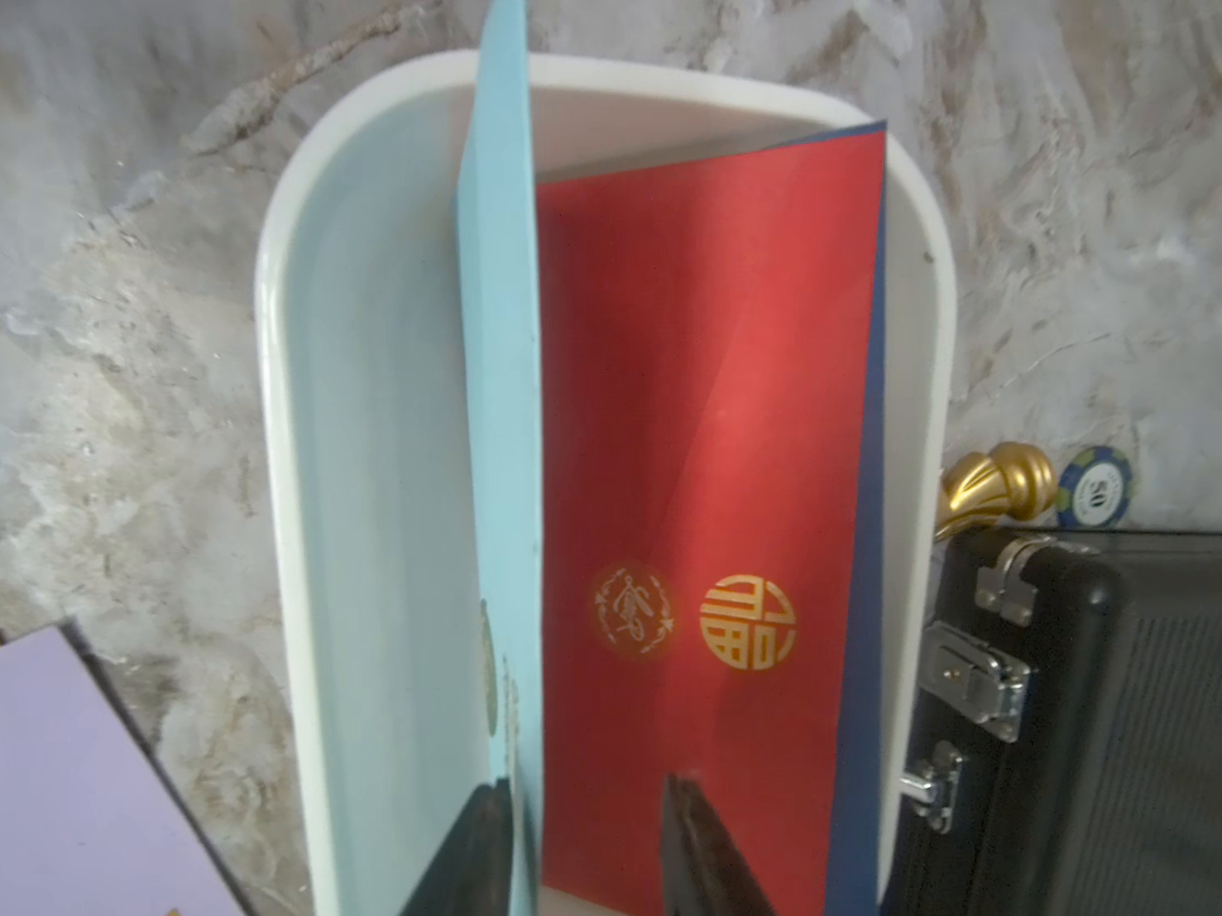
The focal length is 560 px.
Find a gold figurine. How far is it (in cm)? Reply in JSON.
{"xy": [994, 484], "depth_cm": 21.5}
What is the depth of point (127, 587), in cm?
17.2
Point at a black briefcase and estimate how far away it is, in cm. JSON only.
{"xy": [1148, 780], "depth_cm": 19.6}
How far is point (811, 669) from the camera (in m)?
0.144
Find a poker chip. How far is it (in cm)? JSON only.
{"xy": [1099, 481], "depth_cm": 24.8}
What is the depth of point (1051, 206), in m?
0.220
